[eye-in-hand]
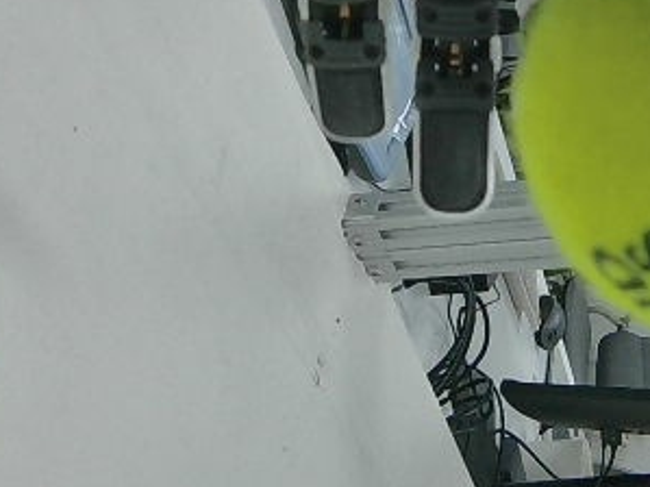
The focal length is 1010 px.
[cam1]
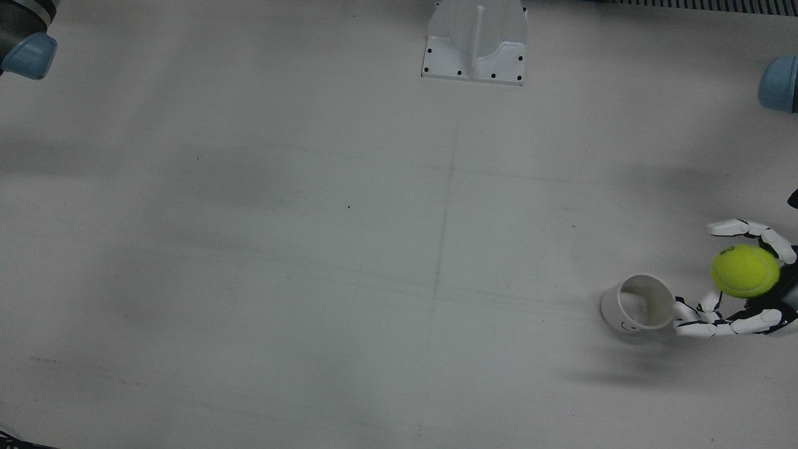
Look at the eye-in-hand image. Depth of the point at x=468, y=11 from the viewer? around 189 mm
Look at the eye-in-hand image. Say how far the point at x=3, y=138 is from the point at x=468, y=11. around 270 mm
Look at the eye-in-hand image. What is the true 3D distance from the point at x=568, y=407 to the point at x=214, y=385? around 565 mm
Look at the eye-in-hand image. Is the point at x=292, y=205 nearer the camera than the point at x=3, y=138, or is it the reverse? the point at x=3, y=138
